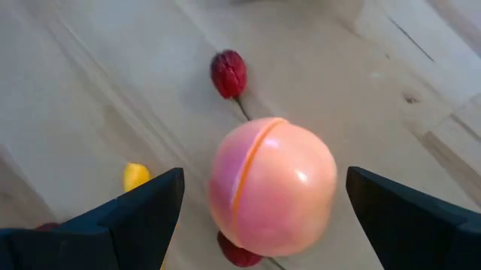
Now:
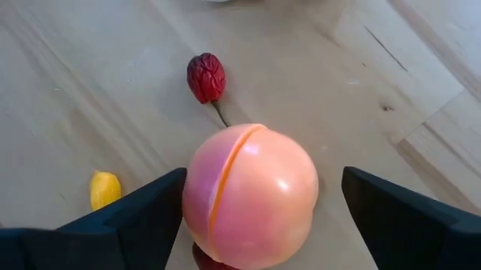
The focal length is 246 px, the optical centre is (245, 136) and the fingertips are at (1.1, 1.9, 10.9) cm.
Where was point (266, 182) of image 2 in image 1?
[286, 175]
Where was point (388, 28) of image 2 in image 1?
[415, 19]
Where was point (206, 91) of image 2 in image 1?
[228, 87]
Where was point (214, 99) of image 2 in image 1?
[236, 94]
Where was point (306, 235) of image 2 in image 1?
[324, 225]
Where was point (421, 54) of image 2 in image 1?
[450, 44]
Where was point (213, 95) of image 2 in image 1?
[236, 91]
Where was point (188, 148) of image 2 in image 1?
[212, 140]
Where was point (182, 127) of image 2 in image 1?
[206, 121]
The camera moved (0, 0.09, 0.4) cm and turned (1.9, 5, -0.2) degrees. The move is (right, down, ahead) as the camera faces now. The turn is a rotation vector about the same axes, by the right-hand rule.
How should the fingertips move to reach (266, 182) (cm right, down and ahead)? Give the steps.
In image 1: (286, 175)
Lens distortion: small
Without the rotation = (286, 175) rotated by (-1.9, -5, 0.2) degrees = (264, 183)
Disparity in x = 264 - 266 = -2 px, too small to triangulate
Depth ≈ 7.7 cm
Right of the camera = (x - centre x) × depth / focal length = (266 - 245) × 7.7 / 246 = 0.7 cm
Down from the camera = (y - centre y) × depth / focal length = (182 - 136) × 7.7 / 246 = 1.4 cm
From the fingertips = (right, down, depth) - fingertips = (0.7, 1.4, 7.7) - (1.1, 1.9, 10.9) = (-0.4, -0.5, -3.2) cm
Is that point where the fingertips would close? maybe
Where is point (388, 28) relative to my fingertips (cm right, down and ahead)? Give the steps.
In image 1: (415, 19)
Lens distortion: small
Without the rotation = (415, 19) rotated by (-1.9, -5, 0.2) degrees = (383, 35)
Disparity in y = 35 - 28 = 7 px, too small to triangulate
Depth ≈ 11.3 cm
Right of the camera = (x - centre x) × depth / focal length = (388 - 245) × 11.3 / 246 = 6.6 cm
Down from the camera = (y - centre y) × depth / focal length = (28 - 136) × 11.3 / 246 = -5.0 cm
From the fingertips = (right, down, depth) - fingertips = (6.6, -5.0, 11.3) - (1.1, 1.9, 10.9) = (5.5, -6.9, 0.4) cm
Is that point where the fingertips would close? no
